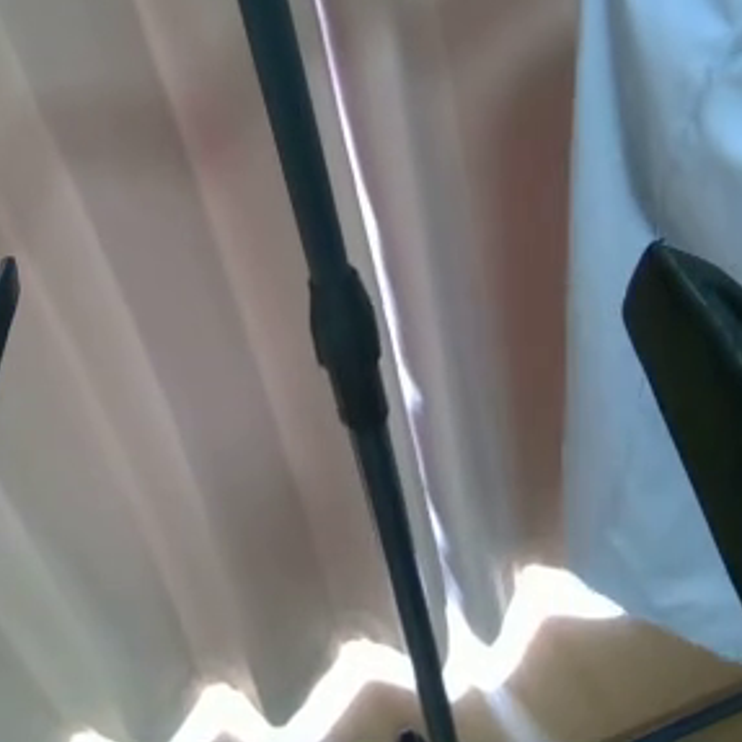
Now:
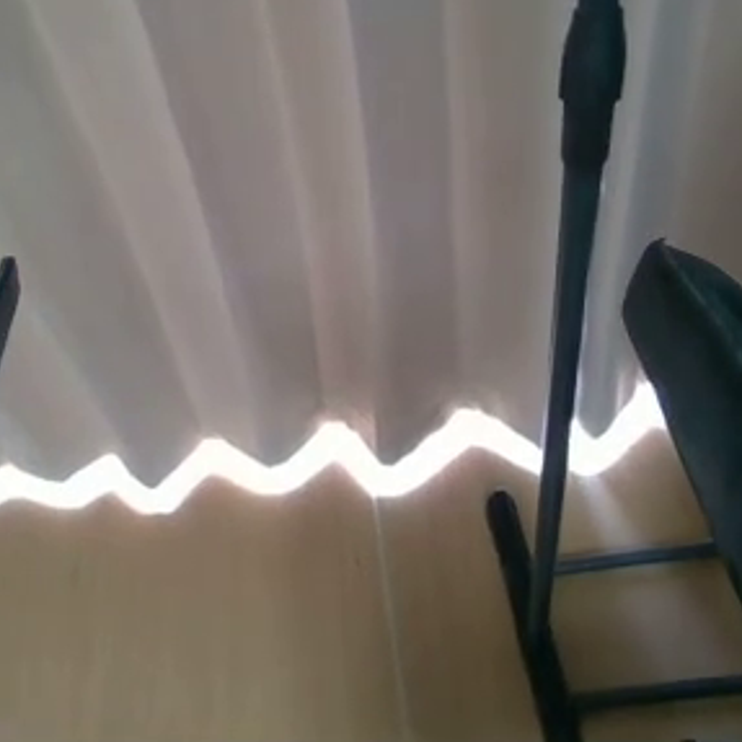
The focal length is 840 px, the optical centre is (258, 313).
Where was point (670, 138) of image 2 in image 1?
[478, 339]
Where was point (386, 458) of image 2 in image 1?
[275, 719]
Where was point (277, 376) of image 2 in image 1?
[136, 651]
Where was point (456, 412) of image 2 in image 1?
[342, 647]
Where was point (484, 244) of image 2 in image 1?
[323, 473]
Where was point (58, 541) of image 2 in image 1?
out of view
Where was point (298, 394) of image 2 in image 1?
[168, 662]
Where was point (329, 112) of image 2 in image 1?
[128, 372]
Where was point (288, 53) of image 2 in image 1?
[70, 322]
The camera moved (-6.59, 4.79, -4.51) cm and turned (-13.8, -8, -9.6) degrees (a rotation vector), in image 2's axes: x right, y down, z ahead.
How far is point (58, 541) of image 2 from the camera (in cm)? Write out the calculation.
In image 1: out of view, so can't triangulate
Depth by eye ~ 124.2 cm
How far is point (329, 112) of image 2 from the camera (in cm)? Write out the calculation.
In image 1: (128, 372)
Lens distortion: small
Corrected for the turn = (128, 372) rotated by (13.8, 8, 9.6) degrees = (254, 156)
Parallax in x = 254 - 329 = -75 px
Pixels from centre = 254 - 258 = -4 px
Depth = (focal length * move right - pixels from centre * move ahead) / parallax = (840 * (-6.59) - (-4) * (-4.51)) / (-75) = (-5535.6 - 18.04) / (-75) = -5553.64 / (-75) = 74.0 cm
